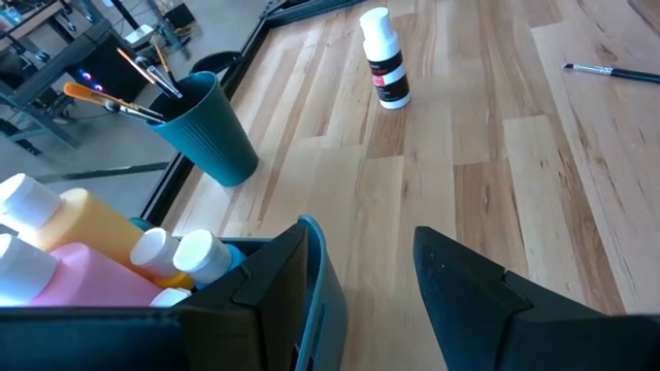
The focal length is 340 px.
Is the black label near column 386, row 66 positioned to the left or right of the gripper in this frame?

right

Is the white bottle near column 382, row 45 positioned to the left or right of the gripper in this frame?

right

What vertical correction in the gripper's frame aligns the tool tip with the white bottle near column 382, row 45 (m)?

up 0.074 m

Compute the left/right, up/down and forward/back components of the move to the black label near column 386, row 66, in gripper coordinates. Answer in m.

right 0.042 m, up 0.056 m and forward 0.250 m

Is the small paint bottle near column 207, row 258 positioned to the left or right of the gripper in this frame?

left

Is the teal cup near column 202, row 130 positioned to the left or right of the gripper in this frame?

left

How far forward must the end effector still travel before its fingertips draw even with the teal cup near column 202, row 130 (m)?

0.216 m

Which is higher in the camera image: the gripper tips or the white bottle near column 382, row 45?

the white bottle near column 382, row 45

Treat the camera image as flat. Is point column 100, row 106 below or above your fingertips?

above

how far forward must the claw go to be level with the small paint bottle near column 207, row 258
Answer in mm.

66 mm

